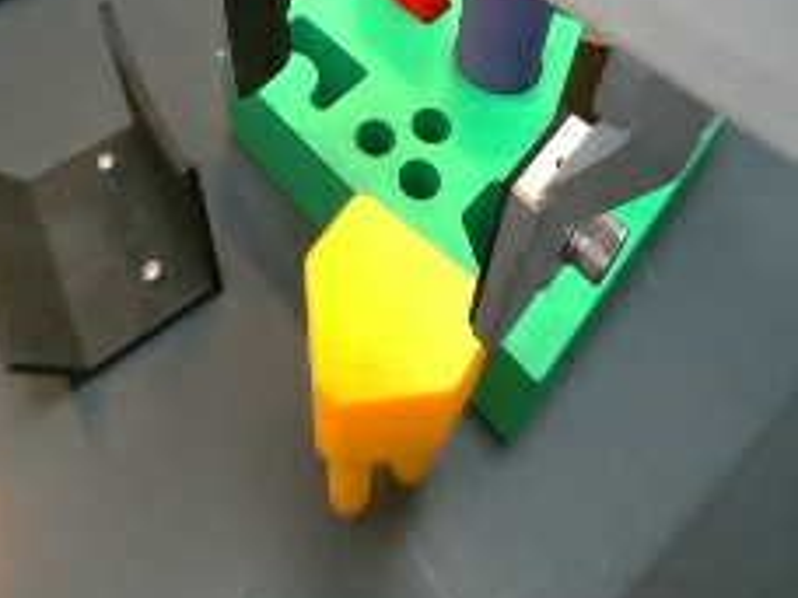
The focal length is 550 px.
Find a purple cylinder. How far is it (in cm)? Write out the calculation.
Location: (505, 26)
Edges: (461, 19), (543, 37)
Span in pixels = sqrt((543 - 461)^2 + (37 - 19)^2) = 84 px
Physical span: about 4.4 cm
Depth = focal length * physical span / span in pixels = 550 * 4.4 / 84 = 28.8 cm
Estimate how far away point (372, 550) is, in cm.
24.7
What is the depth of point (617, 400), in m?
0.280
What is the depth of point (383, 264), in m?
0.193
